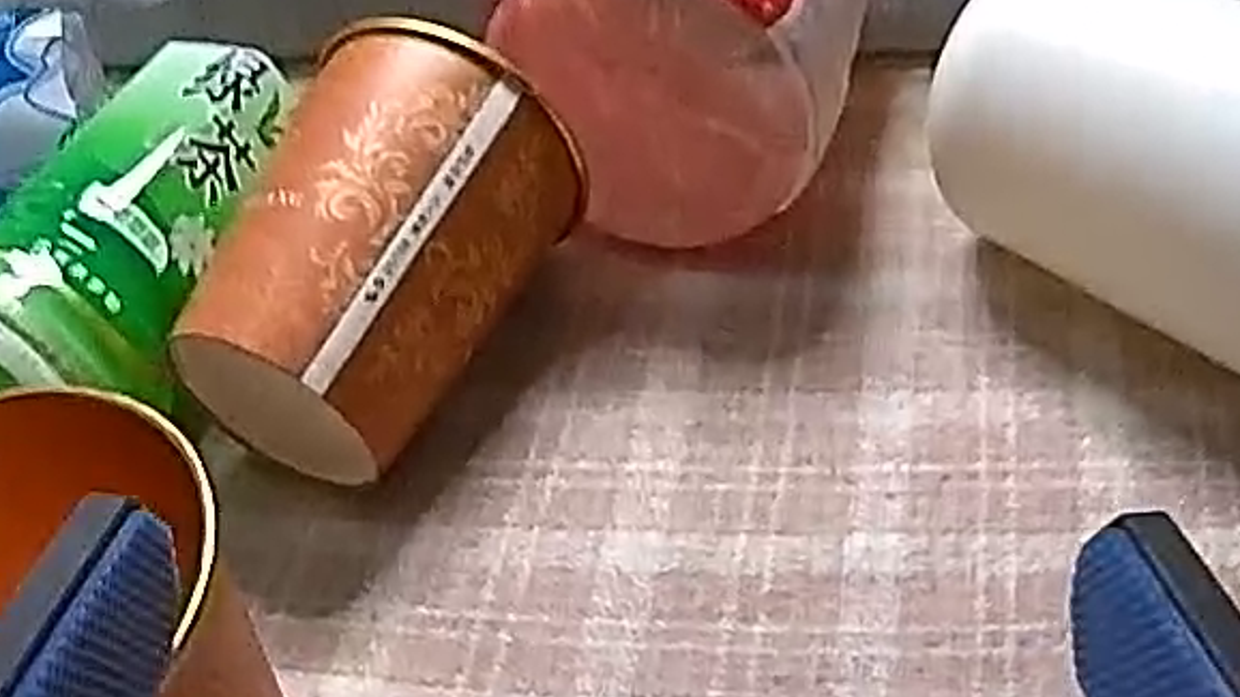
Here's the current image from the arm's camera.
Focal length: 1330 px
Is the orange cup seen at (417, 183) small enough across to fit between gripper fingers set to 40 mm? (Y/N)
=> N
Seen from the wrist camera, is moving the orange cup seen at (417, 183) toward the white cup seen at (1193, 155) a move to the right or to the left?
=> right
